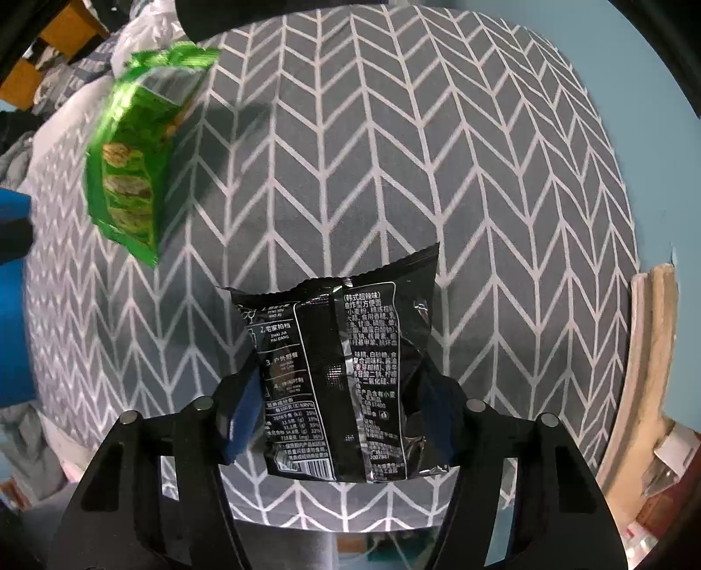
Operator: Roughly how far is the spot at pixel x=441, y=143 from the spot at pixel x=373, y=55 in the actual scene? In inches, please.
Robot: 3.0 in
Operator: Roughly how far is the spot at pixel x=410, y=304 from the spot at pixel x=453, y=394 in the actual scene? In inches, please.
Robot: 1.4 in
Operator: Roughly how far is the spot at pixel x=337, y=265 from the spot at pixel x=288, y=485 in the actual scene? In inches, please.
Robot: 5.1 in
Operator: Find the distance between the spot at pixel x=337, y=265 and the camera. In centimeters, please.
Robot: 12.3 cm
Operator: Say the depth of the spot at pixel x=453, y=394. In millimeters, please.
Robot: 81 mm
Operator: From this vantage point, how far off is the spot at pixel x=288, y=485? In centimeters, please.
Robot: 12.5 cm
